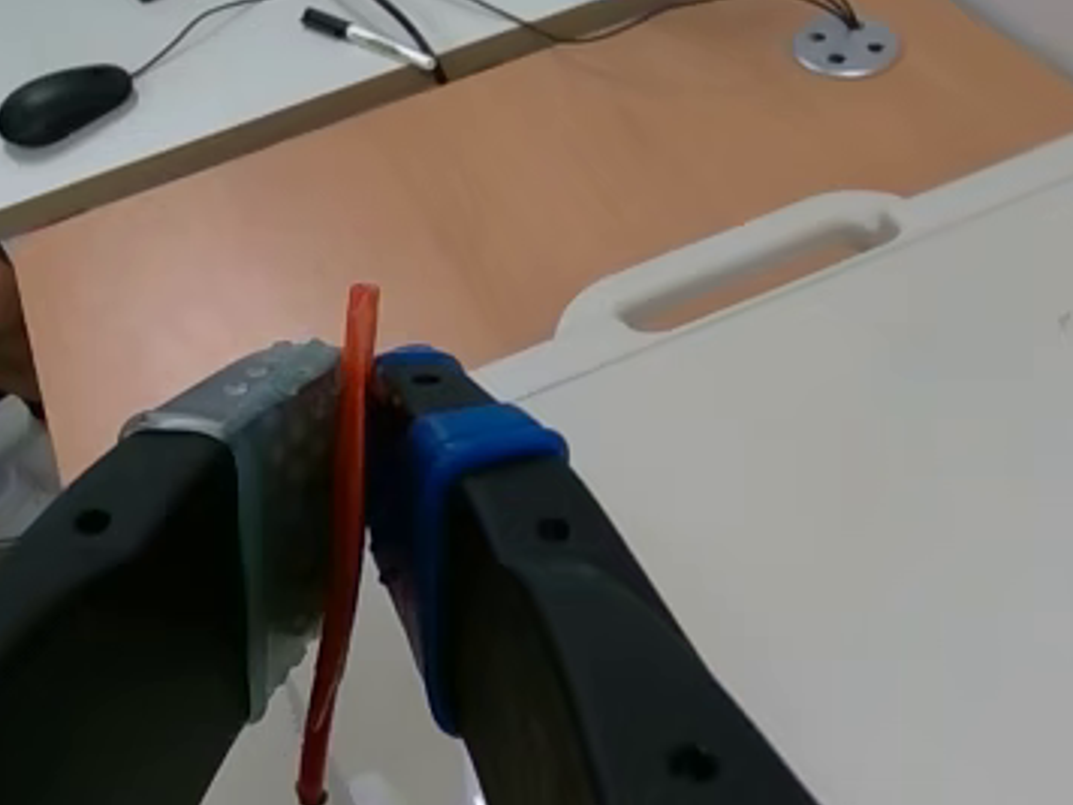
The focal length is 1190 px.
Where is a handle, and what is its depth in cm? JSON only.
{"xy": [848, 218], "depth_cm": 42.1}
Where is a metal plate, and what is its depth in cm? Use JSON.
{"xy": [839, 52], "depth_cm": 82.6}
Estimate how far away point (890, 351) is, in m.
0.371
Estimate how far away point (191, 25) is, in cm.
94.5
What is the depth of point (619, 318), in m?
0.402
